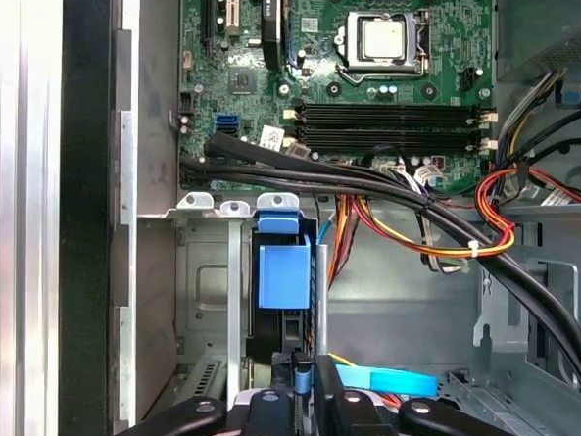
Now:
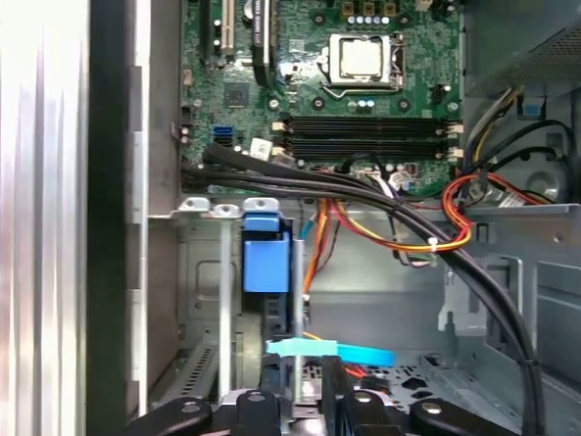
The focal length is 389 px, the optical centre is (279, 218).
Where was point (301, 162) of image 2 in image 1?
[315, 154]
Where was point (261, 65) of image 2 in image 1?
[272, 41]
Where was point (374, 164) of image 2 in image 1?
[398, 157]
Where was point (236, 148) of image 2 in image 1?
[243, 138]
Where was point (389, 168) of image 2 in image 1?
[414, 161]
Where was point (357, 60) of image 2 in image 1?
[377, 41]
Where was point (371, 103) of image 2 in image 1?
[393, 89]
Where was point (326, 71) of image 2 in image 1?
[343, 53]
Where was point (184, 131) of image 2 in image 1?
[184, 120]
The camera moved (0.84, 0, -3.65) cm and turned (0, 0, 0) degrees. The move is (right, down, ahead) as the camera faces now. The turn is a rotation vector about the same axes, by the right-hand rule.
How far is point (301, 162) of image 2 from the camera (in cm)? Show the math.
Same point in image 1: (315, 154)
Lens distortion: small
Corrected for the turn = (315, 154) rotated by (0, 0, 0) degrees = (315, 154)
Disparity in x = 315 - 301 = 14 px
Pixels from centre = 315 - 279 = 36 px
Depth = (focal length * move right - pixels from centre * move ahead) / disparity = (389 * 0.84 - 36 * (-3.65)) / 14 = (326.76 - (-131.4)) / 14 = 458.16 / 14 = 32.7 cm
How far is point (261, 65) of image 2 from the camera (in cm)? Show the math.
Same point in image 1: (272, 41)
Lens distortion: small
Corrected for the turn = (272, 41) rotated by (0, 0, 0) degrees = (272, 41)
Disparity in y = 41 - 65 = -24 px
Pixels from centre = 41 - 218 = -177 px
Depth = (focal length * move down - pixels from centre * move ahead) / disparity = (389 * 0 - (-177) * (-3.65)) / (-24) = (0 - 646.05) / (-24) = -646.05 / (-24) = 26.9 cm
